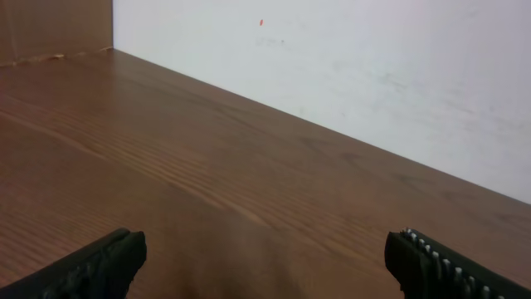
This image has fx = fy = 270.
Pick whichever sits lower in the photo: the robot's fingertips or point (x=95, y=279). point (x=95, y=279)
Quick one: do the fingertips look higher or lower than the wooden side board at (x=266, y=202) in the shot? lower
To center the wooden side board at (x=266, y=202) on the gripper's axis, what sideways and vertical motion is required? 1 mm to the left, then 148 mm down
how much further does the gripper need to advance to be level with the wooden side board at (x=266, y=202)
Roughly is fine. around 221 mm
